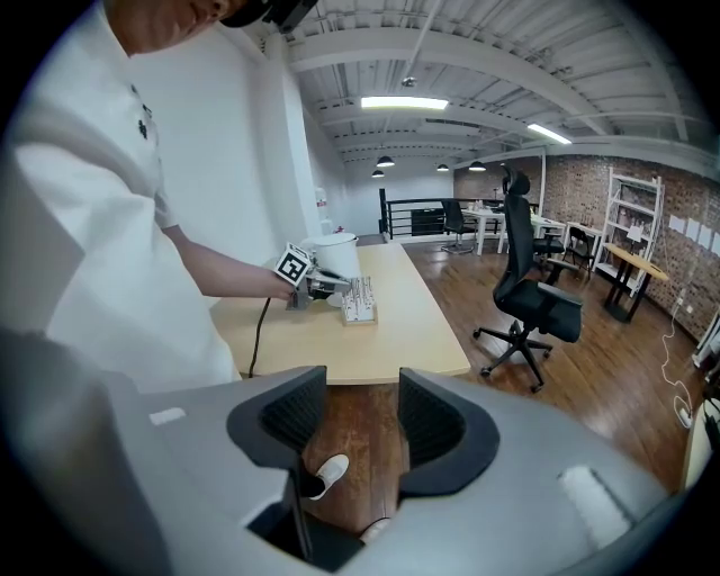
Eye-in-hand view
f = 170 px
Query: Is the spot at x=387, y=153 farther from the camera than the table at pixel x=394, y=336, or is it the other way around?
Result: Probably the spot at x=387, y=153.
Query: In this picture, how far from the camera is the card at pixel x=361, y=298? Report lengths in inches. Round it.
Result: That's 18 inches.
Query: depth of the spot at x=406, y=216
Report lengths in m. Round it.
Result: I'd say 4.15 metres.
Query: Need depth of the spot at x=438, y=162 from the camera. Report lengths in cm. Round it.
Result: 435 centimetres.
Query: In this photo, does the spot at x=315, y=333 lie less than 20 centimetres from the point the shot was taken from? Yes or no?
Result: no
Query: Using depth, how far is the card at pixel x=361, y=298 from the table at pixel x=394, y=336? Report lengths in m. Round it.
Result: The distance is about 0.13 metres.
